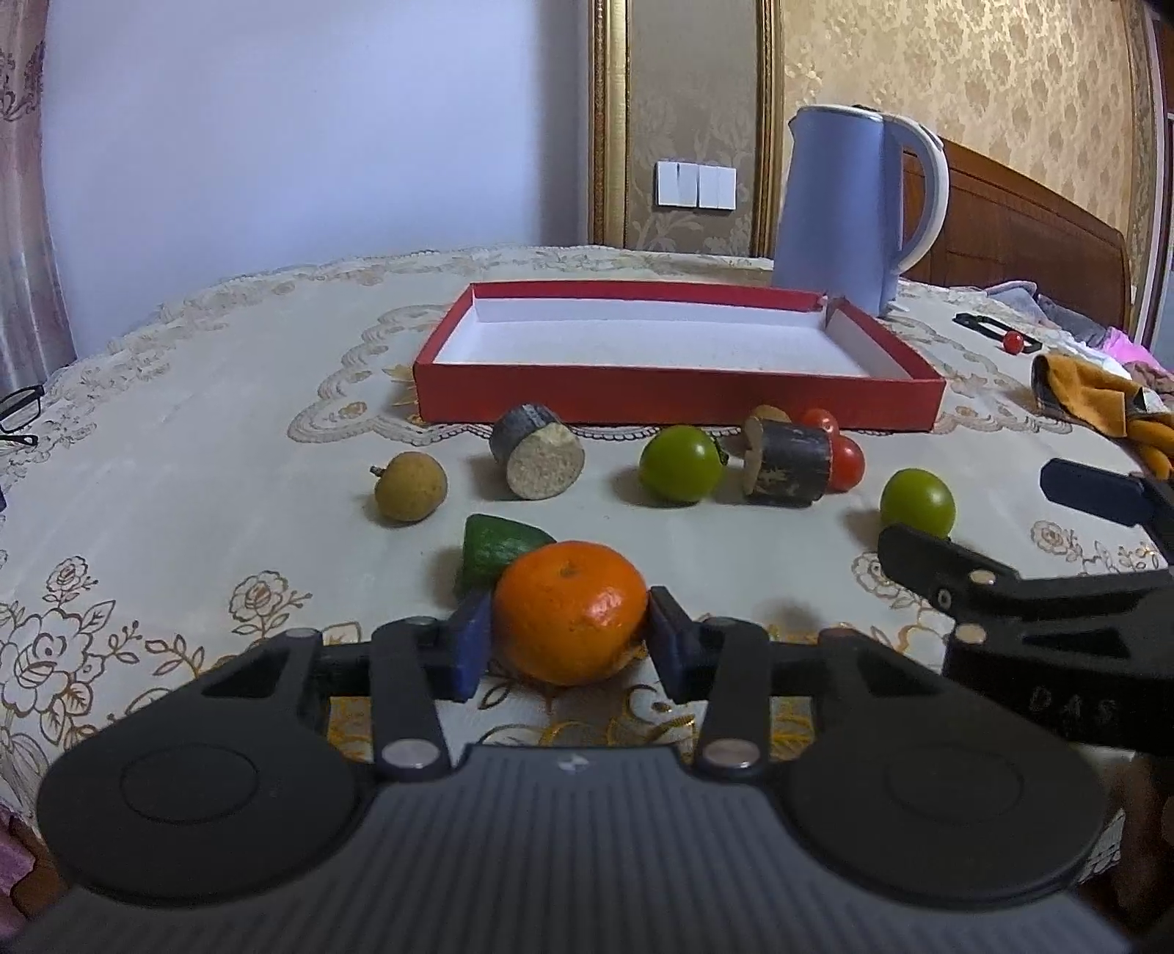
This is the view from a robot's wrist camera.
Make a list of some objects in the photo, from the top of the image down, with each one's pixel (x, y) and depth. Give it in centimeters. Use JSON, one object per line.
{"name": "blue electric kettle", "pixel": [839, 232], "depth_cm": 48.5}
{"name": "red and white box", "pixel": [596, 352], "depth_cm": 37.8}
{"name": "red cherry tomato", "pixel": [819, 418], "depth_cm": 25.2}
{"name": "green cherry tomato", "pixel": [682, 463], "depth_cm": 22.0}
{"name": "red cherry tomato", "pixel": [847, 465], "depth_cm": 22.9}
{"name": "green cherry tomato", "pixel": [917, 498], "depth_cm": 18.9}
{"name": "green cucumber piece", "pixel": [491, 543], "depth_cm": 17.1}

